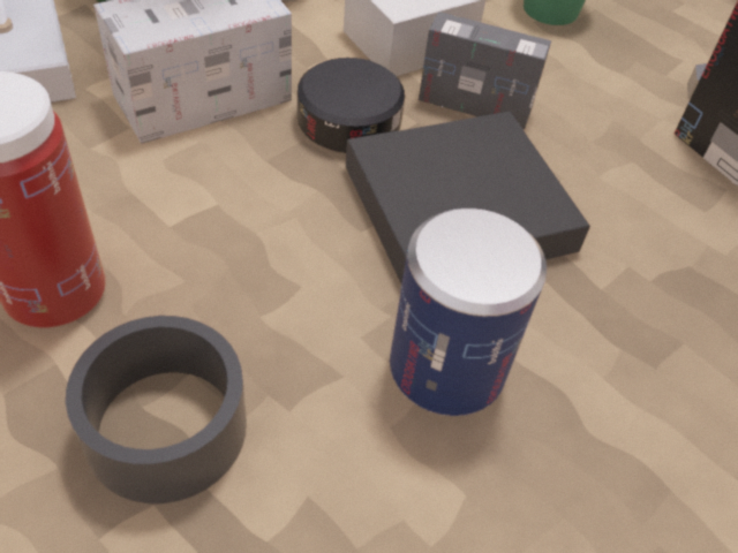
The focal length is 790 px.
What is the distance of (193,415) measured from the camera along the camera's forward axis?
1.530 ft

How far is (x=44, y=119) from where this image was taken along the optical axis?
39.8cm

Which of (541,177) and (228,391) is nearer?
(228,391)

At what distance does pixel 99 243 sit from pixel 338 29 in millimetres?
318

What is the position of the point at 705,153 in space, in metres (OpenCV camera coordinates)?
(0.275, -0.100, 0.647)

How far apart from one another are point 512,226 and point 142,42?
0.302 meters

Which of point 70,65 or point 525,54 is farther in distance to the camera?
point 70,65

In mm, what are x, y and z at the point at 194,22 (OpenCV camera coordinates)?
(-127, -185, 577)

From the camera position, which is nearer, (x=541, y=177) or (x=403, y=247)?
(x=403, y=247)

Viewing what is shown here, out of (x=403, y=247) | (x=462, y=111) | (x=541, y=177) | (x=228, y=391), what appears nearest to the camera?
(x=228, y=391)

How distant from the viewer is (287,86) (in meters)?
0.645

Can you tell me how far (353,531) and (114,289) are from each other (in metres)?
0.224

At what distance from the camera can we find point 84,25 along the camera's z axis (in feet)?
2.306

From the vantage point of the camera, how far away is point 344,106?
1.980ft

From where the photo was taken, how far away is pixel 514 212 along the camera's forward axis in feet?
1.815

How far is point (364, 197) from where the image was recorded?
0.578m

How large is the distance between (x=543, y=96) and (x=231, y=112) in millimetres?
269

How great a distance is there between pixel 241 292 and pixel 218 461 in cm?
13.4

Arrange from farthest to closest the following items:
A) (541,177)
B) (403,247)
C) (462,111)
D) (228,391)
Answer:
(462,111)
(541,177)
(403,247)
(228,391)

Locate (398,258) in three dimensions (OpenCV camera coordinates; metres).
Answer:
(0.020, -0.012, 0.534)

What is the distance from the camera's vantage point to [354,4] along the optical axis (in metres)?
0.690

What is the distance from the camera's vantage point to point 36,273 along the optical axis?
452mm

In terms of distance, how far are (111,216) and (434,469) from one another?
28.9 cm
